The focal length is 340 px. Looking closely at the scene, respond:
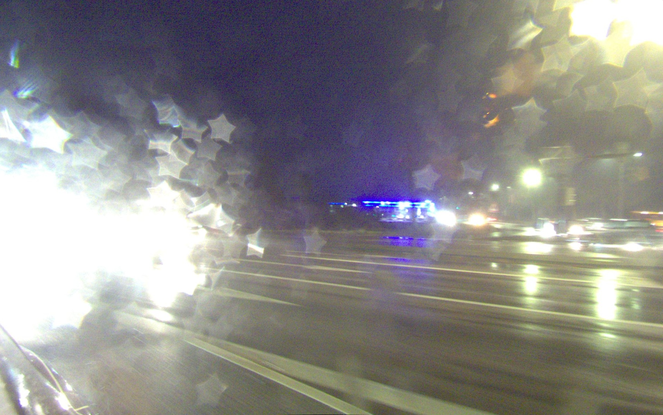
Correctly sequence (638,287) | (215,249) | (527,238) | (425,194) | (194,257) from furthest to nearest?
(425,194)
(527,238)
(215,249)
(194,257)
(638,287)

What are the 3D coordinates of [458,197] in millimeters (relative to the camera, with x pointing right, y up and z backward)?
(15505, 959, -40428)

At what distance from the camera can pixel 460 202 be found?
37.8 meters

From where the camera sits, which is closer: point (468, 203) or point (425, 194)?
point (425, 194)

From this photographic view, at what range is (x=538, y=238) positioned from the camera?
23009 millimetres

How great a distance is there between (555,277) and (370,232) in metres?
24.9

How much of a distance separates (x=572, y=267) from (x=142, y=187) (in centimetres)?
5980

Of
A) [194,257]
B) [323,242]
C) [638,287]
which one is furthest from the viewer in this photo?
[323,242]

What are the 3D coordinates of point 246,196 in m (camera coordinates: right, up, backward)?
(-11.20, 1.35, -48.43)

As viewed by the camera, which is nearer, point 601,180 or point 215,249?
point 215,249

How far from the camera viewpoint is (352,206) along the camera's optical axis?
116ft

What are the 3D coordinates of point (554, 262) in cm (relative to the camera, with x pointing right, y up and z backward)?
(702, -167, -1060)

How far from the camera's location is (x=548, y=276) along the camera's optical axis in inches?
311

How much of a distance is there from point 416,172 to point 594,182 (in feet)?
161

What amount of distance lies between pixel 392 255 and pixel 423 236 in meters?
18.1

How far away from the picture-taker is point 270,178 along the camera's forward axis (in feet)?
155

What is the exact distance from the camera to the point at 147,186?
54.7m

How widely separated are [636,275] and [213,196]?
4965cm

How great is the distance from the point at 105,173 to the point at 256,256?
6694 cm

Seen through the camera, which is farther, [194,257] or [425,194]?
[425,194]

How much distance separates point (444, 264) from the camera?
9.92 meters

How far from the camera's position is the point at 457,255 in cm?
1196

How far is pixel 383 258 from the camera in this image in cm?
1133
